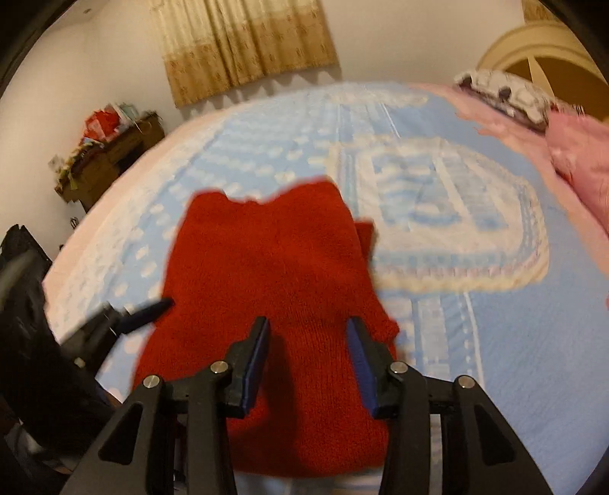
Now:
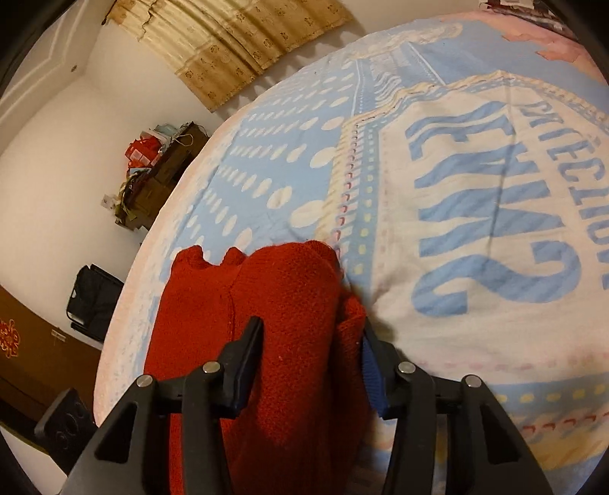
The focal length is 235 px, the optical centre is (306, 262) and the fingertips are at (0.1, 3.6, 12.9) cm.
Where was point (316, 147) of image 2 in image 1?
[310, 154]
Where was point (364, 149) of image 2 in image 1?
[346, 162]
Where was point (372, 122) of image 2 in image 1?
[351, 150]
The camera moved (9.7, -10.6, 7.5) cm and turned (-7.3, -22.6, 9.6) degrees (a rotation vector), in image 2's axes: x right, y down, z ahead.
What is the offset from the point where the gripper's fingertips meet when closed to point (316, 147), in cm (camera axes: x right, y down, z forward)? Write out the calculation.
Same point in image 1: (310, 154)
Lens distortion: small
Without the rotation = (310, 154) rotated by (7.3, 22.6, -9.6) degrees = (387, 97)
Disparity in x = 387 - 316 = 71 px
Pixels from centre = 387 - 306 = 81 px
Depth = (focal length * move right - pixels from centre * move ahead) / disparity = (235 * 9.7 - 81 * 7.5) / 71 = (2279.5 - 607.5) / 71 = 1672 / 71 = 23.5 cm
Right of the camera: about 1.1 cm
Down from the camera: about -12.7 cm
From the fingertips = (right, down, depth) - fingertips = (1.1, -12.7, 23.5) - (0.1, 3.6, 12.9) = (1.0, -16.3, 10.6) cm
Between the fingers? no
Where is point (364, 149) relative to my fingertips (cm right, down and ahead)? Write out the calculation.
Same point in image 1: (346, 162)
Lens distortion: noticeable, but triangulation still works here
Without the rotation = (346, 162) rotated by (7.3, 22.6, -9.6) degrees = (435, 89)
Disparity in x = 435 - 364 = 71 px
Pixels from centre = 435 - 306 = 129 px
Depth = (focal length * move right - pixels from centre * move ahead) / disparity = (235 * 9.7 - 129 * 7.5) / 71 = (2279.5 - 967.5) / 71 = 1312 / 71 = 18.5 cm
Right of the camera: about 5.0 cm
Down from the camera: about -9.9 cm
From the fingertips = (right, down, depth) - fingertips = (5.0, -9.9, 18.5) - (0.1, 3.6, 12.9) = (4.9, -13.5, 5.6) cm
Between the fingers? no
